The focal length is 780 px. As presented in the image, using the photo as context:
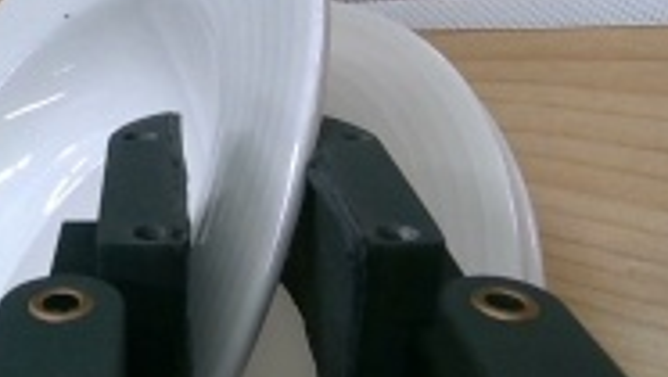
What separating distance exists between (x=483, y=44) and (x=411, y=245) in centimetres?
16.1

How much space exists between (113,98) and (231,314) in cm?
13.3

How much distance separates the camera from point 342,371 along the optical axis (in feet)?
0.267

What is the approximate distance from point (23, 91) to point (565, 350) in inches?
7.53

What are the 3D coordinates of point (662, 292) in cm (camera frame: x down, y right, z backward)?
(1.9, 6.0, -16.2)

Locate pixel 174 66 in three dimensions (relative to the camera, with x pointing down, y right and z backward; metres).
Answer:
(-0.030, -0.039, -0.188)

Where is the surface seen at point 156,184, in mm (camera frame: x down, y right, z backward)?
(0, -20, -86)

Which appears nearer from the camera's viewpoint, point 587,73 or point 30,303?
point 30,303

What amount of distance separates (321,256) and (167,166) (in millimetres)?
21

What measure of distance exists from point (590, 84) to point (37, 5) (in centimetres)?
15.2

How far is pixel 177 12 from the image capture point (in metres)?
0.181

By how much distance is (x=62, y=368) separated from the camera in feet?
0.200

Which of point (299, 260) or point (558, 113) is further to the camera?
point (558, 113)

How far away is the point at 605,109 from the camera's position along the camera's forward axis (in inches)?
7.66

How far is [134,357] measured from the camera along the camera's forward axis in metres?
0.077

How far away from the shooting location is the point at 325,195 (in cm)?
8.6

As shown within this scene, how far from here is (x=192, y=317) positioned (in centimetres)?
9.4

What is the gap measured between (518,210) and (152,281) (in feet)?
0.240

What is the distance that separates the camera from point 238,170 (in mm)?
102

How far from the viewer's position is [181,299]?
3.04 inches

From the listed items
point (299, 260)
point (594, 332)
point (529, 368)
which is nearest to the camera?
point (529, 368)

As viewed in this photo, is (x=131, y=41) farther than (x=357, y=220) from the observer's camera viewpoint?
Yes

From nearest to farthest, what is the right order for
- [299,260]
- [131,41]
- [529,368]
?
1. [529,368]
2. [299,260]
3. [131,41]
